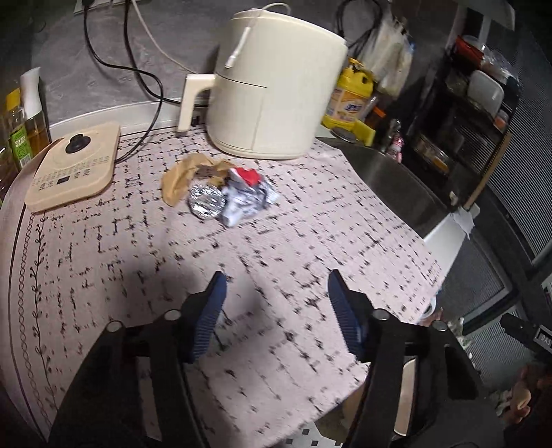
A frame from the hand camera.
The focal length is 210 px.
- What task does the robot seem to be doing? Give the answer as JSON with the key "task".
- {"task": "clearing crumpled wrappers or rubbish off the counter"}
- Give me the depth of the surface at x=204, y=247. Roughly is fine.
- Around 222 millimetres
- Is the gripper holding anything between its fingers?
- No, it's empty.
- So how far away from us is the surface at x=434, y=299 in this picture? Roughly is fine.
- Around 262 millimetres
- I'd like the distance from the camera to the worktop near x=137, y=258. Roughly is fine.
- Around 187 millimetres
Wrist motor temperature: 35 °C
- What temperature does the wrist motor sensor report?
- 35 °C
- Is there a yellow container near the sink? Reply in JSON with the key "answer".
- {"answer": "yes"}
